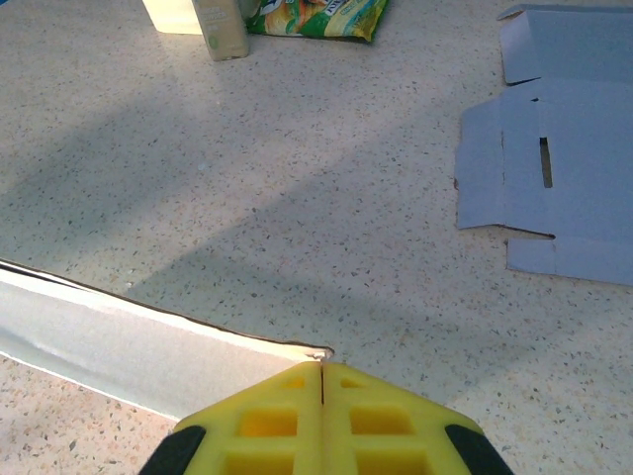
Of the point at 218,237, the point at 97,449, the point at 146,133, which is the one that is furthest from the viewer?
the point at 146,133

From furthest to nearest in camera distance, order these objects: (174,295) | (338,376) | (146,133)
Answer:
(146,133) → (174,295) → (338,376)

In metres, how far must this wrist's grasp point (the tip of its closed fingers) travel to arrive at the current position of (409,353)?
0.16

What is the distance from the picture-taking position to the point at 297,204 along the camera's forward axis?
0.31 meters

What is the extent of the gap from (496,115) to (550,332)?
0.590 ft

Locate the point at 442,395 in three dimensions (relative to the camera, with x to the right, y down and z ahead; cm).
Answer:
(7.3, 9.0, 22.5)

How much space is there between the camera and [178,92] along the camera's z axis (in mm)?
403

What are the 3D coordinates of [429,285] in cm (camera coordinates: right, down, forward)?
(7.6, 3.0, 26.3)

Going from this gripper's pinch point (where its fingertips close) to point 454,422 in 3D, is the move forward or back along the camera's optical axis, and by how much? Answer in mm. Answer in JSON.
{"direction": "back", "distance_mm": 29}

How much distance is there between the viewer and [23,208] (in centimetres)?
33.3

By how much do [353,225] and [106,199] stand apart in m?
0.21

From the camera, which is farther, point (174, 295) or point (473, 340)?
point (174, 295)

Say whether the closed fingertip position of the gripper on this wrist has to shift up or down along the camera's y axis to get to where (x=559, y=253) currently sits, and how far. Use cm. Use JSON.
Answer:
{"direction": "up", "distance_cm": 2.6}

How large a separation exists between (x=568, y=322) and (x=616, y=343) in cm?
2.7

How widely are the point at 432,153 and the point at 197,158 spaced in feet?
0.68

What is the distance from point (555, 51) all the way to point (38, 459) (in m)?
0.52

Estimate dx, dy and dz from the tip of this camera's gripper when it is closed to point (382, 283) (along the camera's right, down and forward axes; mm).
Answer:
(43, -6, 173)

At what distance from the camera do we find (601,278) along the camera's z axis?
0.812 feet

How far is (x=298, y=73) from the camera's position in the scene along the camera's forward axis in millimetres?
402

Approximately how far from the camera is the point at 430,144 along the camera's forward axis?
33.3 cm

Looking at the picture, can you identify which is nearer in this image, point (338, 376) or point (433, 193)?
point (338, 376)

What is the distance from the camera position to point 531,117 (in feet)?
1.03

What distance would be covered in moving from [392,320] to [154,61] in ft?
1.29

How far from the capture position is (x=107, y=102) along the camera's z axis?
0.41m

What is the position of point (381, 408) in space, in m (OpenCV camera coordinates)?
(0.012, 0.031, 0.071)

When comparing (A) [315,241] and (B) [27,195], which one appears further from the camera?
(B) [27,195]

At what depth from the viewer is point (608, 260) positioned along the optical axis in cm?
25.1
